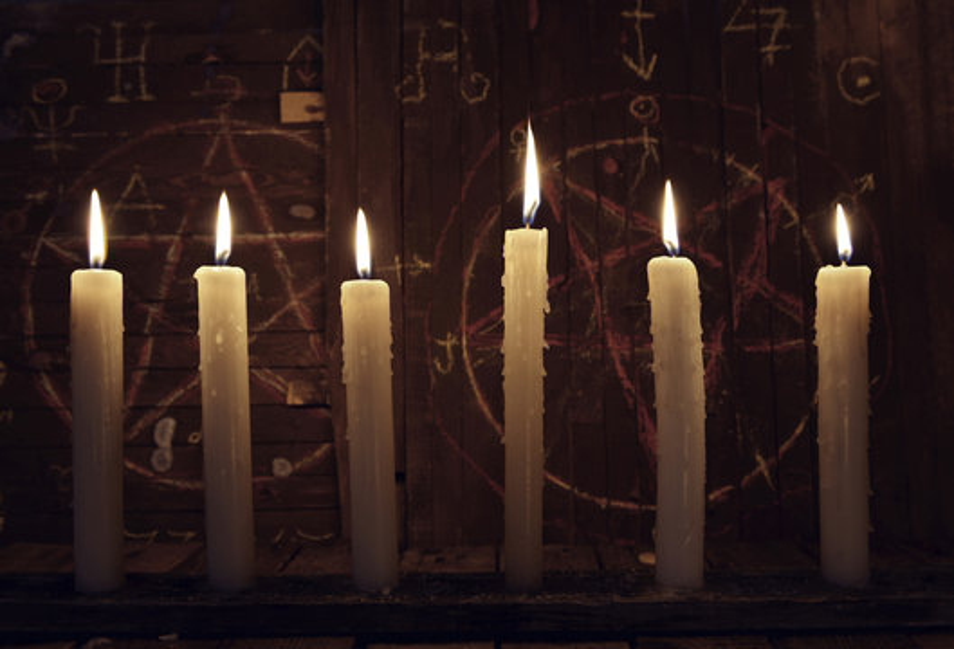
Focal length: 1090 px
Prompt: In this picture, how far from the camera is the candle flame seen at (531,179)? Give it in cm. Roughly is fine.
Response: 51 centimeters

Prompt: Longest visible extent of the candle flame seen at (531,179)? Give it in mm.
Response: 49 millimeters

